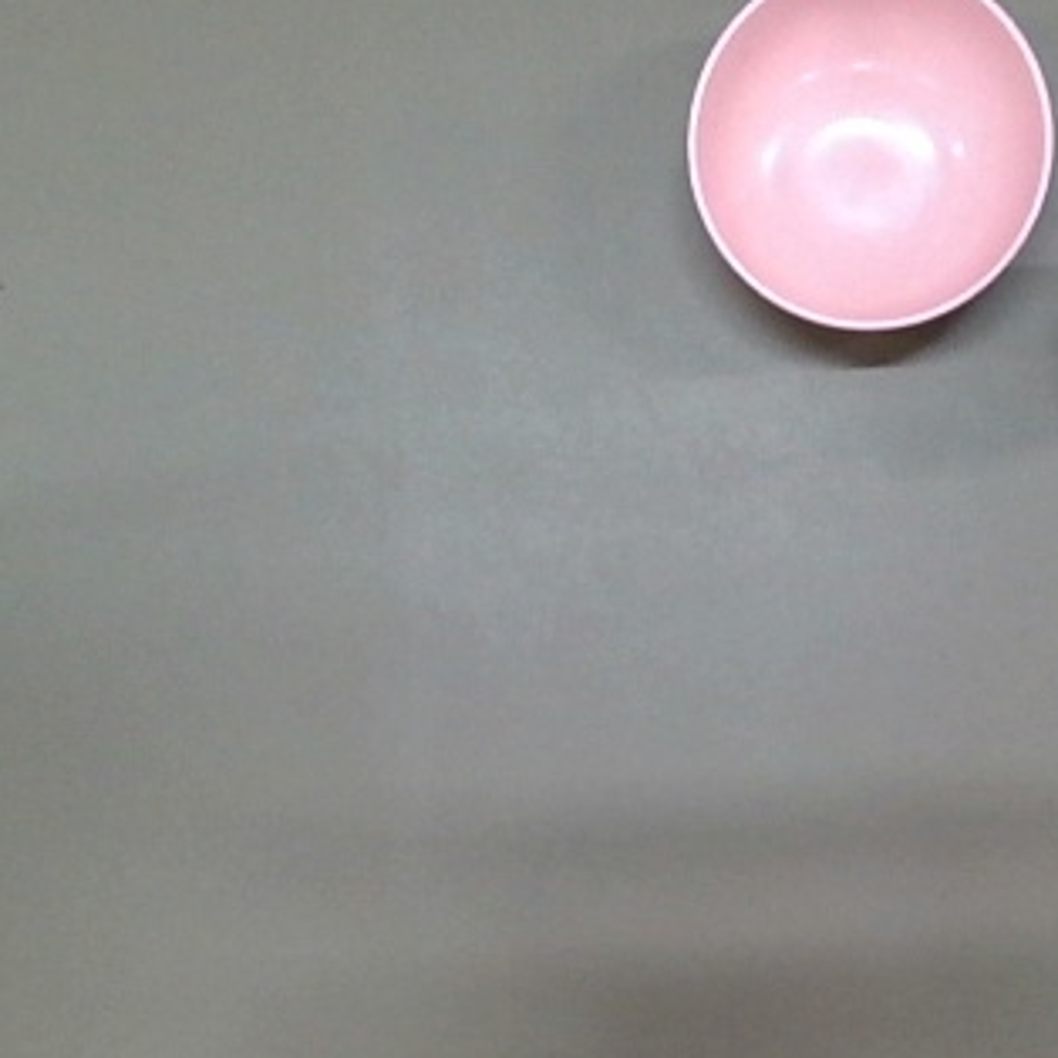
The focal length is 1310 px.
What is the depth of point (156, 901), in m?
0.568
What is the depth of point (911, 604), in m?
0.547
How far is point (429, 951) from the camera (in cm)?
56.7
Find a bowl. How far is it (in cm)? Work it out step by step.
Position in the image: (874, 136)
Edges: (689, 141), (1052, 141)
Span in the image = 1052 - 689 = 363 px
Actual span ≈ 13.5 cm
Distance = focal length × actual span / span in the image = 1310 × 13.5 / 363 = 48.7 cm
